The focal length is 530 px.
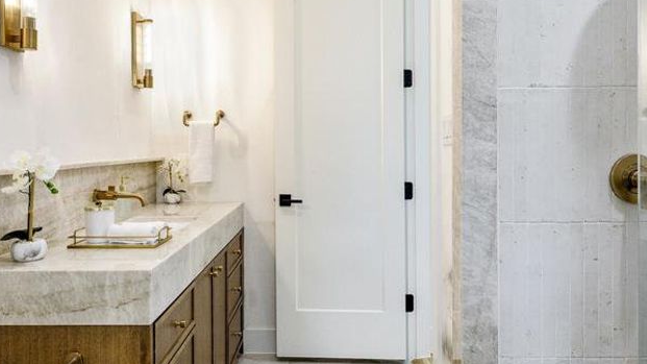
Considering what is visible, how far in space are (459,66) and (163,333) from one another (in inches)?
45.2

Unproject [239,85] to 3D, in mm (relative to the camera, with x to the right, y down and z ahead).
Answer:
(-513, -590, 3189)

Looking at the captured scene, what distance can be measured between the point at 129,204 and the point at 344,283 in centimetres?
127

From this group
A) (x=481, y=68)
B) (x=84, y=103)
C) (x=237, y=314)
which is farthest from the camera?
(x=237, y=314)

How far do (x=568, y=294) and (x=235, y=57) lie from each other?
7.72 feet

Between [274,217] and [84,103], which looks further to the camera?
[274,217]

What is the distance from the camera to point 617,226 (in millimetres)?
1422

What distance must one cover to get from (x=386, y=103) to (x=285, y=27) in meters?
0.72

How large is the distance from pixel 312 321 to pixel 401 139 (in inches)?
46.0

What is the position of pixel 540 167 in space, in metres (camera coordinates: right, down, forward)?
(0.57, -0.04, 1.41)

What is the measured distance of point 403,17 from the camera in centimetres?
297

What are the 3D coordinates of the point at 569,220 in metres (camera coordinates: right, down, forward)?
(0.64, 0.10, 1.42)

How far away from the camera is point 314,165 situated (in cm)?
306

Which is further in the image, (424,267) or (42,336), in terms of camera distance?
(424,267)

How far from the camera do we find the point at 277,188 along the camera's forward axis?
10.1ft

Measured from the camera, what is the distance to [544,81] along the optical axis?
4.56 feet

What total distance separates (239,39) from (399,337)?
198 centimetres

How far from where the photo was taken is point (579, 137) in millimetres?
1398

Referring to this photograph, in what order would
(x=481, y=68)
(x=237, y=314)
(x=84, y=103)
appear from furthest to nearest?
1. (x=237, y=314)
2. (x=84, y=103)
3. (x=481, y=68)

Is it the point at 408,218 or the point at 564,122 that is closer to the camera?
the point at 564,122

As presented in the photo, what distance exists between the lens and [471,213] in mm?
1419

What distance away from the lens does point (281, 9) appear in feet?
9.84

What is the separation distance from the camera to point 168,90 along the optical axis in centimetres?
321
